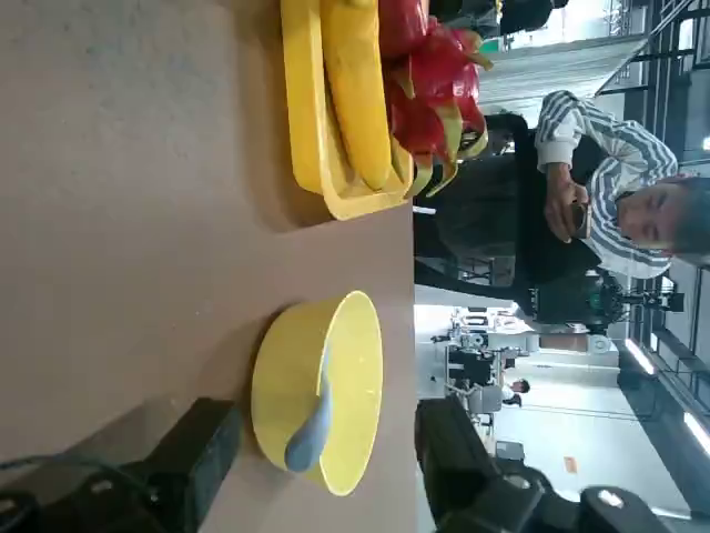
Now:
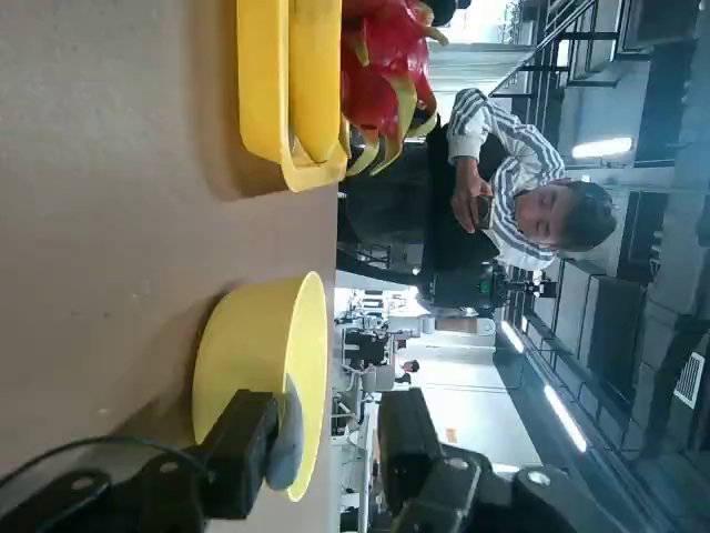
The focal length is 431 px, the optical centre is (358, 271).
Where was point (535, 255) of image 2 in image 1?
[645, 262]
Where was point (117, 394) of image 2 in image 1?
[182, 391]
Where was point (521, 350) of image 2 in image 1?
[652, 371]
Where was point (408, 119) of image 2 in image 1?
[456, 142]
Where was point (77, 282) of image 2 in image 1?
[148, 304]
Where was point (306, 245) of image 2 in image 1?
[375, 266]
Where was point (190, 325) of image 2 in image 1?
[248, 338]
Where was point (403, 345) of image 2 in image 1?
[511, 365]
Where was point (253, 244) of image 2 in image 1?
[312, 268]
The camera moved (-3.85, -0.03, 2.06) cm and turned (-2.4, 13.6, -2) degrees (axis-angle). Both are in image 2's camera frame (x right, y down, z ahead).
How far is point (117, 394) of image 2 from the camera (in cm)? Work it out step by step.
In image 1: (182, 391)
Lens distortion: small
Without the rotation = (182, 391) rotated by (2.4, -13.6, 2) degrees = (45, 378)
Parallax in x = 45 − 117 = -72 px
Pixels from centre = 45 − 358 = -313 px
Depth = (focal length × move right − pixels from centre × move ahead) / parallax = (431 × (-3.85) − (-313) × 2.06) / (-72) = (-1659.35 − (-644.78)) / (-72) = -1014.57 / (-72) = 14.1 cm
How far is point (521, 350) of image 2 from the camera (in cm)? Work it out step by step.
In image 1: (652, 371)
Lens distortion: small
Without the rotation = (652, 371) rotated by (2.4, -13.6, 2) degrees = (516, 349)
Parallax in x = 516 − 521 = -5 px, too small to triangulate
Estimated depth ≈ 622.4 cm
